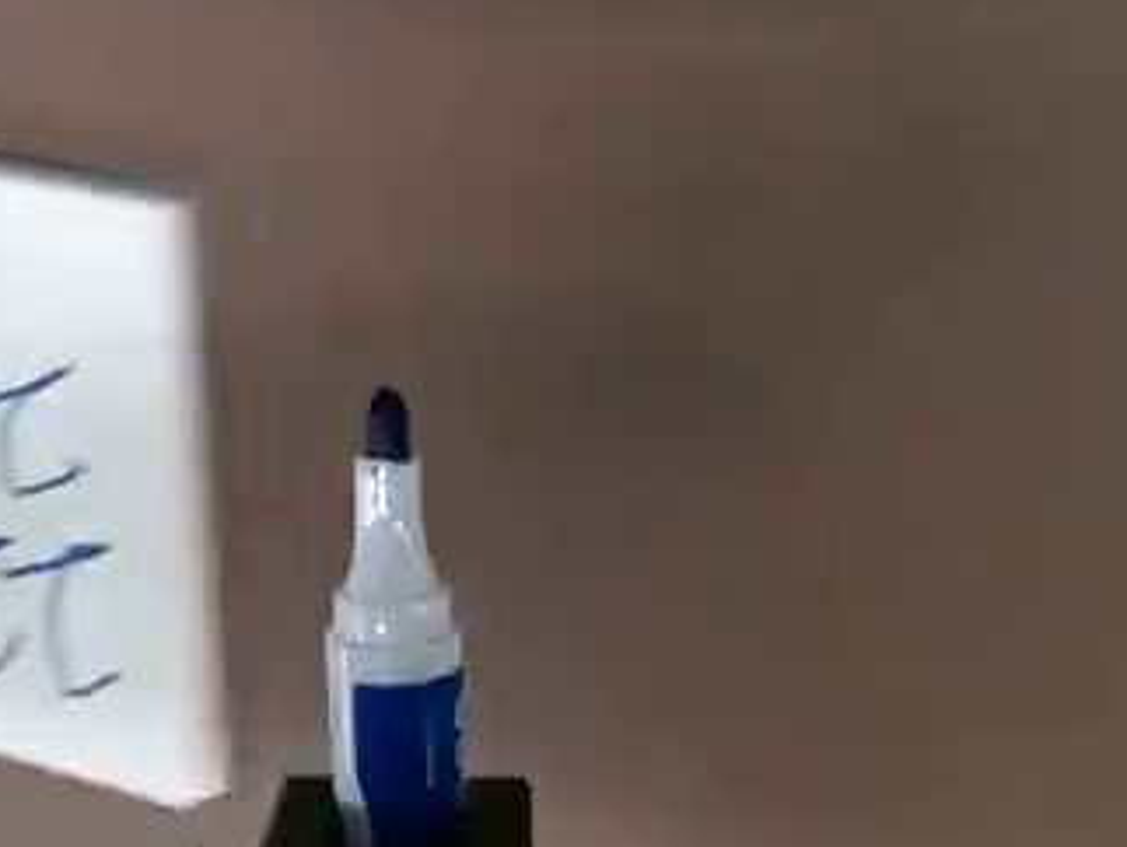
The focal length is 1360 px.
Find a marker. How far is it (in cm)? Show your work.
Location: (393, 635)
Opposite edges: (339, 793), (461, 788)
Size in the image = sqrt((461 - 339)**2 + (793 - 788)**2) = 122 px
True size ~ 1.3 cm
Distance = focal length * true size / size in the image = 1360 * 1.3 / 122 = 14.5 cm
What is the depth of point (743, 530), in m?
0.33
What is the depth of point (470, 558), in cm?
36.9
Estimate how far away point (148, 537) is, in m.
0.40
